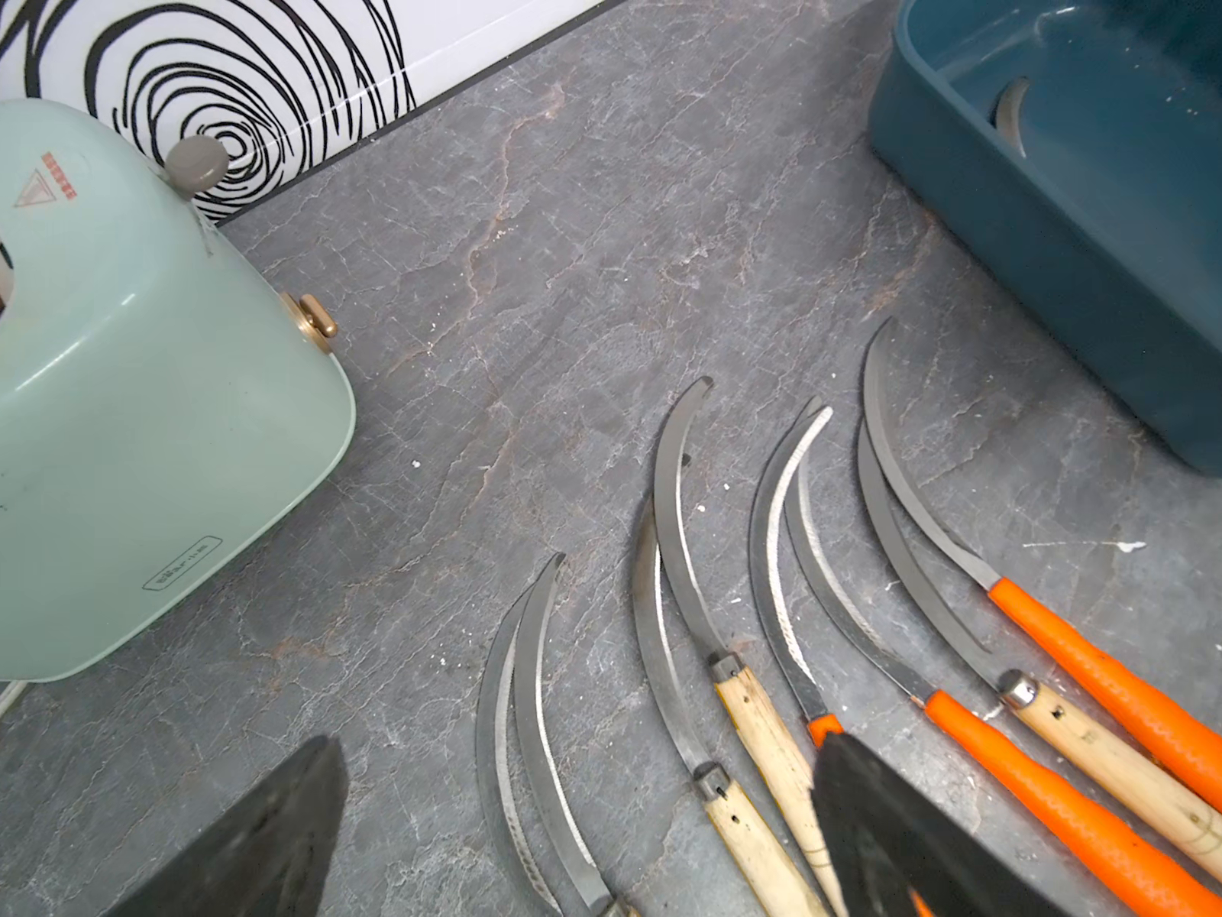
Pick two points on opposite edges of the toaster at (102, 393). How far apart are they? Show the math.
Physical span ≈ 24.1 cm
Endpoints: (102, 123), (102, 658)
Span in pixels = 658 - 123 = 535 px
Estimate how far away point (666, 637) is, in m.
0.282
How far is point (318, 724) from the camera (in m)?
0.279
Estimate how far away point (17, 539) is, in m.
0.192
